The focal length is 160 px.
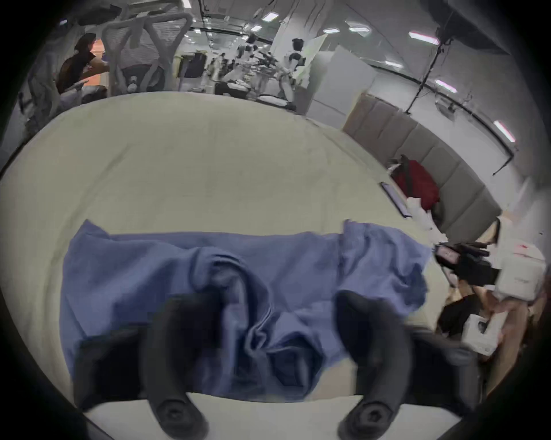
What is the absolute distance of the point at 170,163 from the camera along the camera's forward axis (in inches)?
7.68

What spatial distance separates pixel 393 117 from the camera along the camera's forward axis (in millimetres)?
660

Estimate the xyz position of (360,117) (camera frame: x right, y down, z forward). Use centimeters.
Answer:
(56.8, -69.3, 85.9)

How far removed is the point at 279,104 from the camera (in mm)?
2211

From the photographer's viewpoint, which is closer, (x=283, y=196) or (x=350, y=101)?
(x=283, y=196)

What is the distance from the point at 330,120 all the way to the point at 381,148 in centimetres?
249.4

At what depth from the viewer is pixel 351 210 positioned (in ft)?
0.945

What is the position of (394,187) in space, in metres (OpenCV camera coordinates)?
(0.496, -0.141, 0.563)

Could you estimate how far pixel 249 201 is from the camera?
20.2 cm

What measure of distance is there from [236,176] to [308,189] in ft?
0.403

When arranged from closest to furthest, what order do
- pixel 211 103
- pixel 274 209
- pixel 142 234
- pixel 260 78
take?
pixel 142 234 → pixel 274 209 → pixel 211 103 → pixel 260 78

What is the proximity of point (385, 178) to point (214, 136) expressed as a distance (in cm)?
67.5

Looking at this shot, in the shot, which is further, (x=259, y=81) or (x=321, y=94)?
(x=259, y=81)

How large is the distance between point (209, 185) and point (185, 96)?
2.117 feet

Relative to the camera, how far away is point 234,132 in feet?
1.099

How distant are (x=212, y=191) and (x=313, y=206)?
0.485ft

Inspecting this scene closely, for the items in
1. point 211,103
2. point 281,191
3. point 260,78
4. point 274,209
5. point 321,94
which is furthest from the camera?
point 260,78

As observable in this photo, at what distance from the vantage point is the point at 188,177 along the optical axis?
0.191 meters

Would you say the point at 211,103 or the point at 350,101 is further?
the point at 350,101

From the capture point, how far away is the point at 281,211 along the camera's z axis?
21.2 cm

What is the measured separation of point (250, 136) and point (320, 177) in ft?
0.613

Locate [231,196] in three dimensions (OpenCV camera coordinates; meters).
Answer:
(-0.055, -0.030, 0.196)

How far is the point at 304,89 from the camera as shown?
2535 mm
